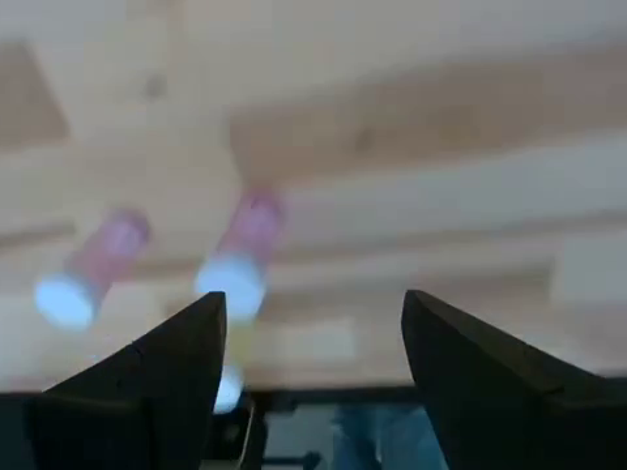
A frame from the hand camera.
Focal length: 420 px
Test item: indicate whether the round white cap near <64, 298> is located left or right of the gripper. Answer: Left
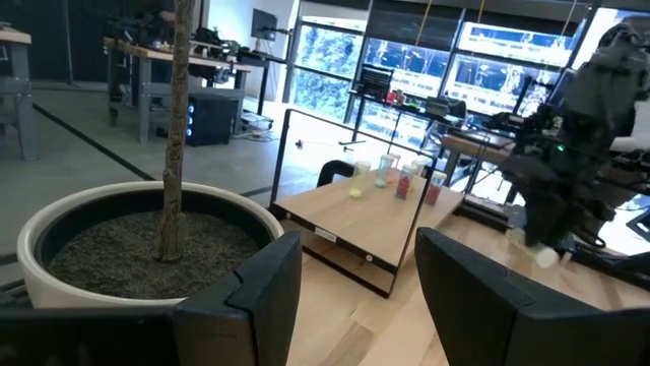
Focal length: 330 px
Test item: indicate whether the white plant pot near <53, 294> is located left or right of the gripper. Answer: Left
